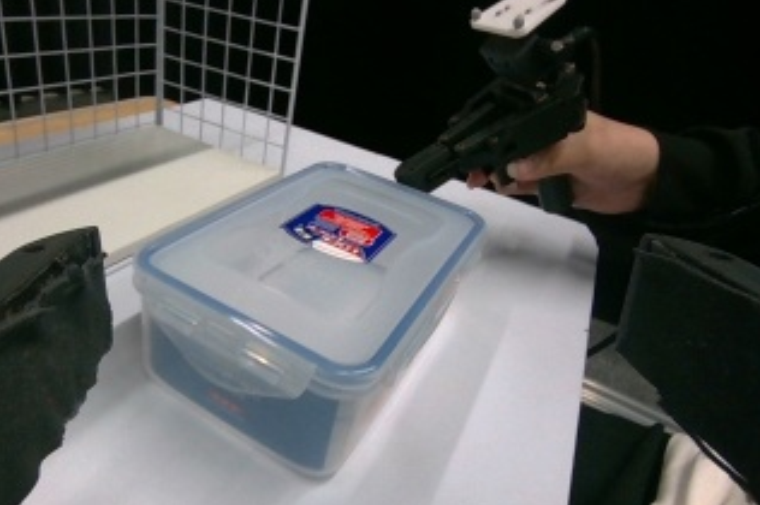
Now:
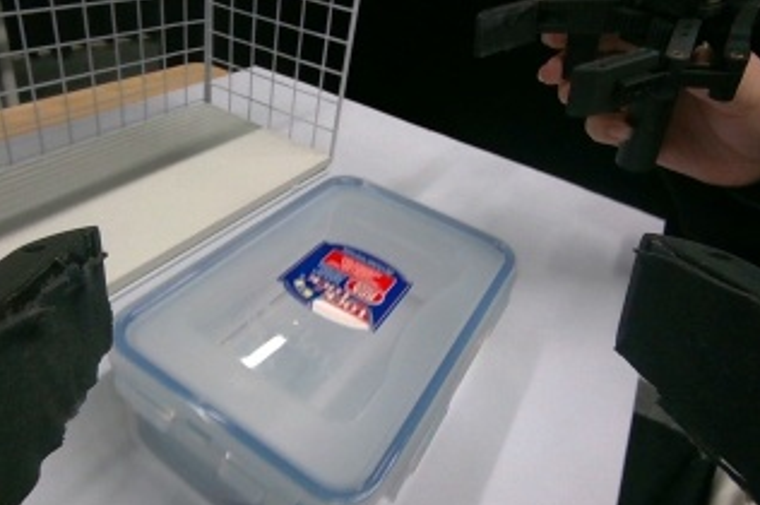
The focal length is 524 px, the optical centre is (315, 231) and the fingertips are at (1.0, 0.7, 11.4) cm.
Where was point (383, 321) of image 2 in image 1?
[374, 256]
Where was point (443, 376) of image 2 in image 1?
[430, 295]
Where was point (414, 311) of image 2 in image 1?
[400, 252]
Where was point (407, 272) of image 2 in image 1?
[391, 226]
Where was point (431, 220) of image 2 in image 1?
[407, 194]
